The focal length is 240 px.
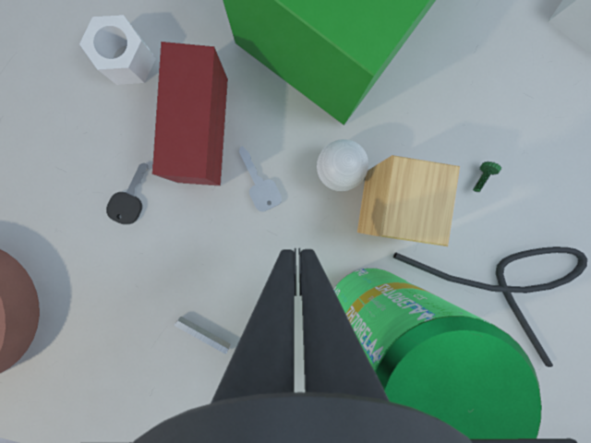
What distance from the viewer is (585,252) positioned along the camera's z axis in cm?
21.4

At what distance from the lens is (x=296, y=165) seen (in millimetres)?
204

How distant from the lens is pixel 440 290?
209 mm

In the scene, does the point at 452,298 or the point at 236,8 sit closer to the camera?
the point at 236,8

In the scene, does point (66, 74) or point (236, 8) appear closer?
point (236, 8)

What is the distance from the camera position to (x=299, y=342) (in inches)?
8.07

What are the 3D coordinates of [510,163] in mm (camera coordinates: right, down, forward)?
(186, -50, 211)

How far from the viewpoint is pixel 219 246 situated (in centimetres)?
20.2

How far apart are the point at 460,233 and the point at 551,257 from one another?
8.5 cm

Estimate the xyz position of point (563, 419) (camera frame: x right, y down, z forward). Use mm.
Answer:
(236, 174, 214)

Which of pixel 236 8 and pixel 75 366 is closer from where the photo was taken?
pixel 236 8

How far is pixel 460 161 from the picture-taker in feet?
0.686

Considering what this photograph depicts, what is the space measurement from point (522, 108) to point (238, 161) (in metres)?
0.249

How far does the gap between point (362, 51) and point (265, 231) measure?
0.138 meters

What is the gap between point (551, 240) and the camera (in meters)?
0.212

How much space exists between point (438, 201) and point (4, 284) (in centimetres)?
31.1

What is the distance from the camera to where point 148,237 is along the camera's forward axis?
20.0 cm
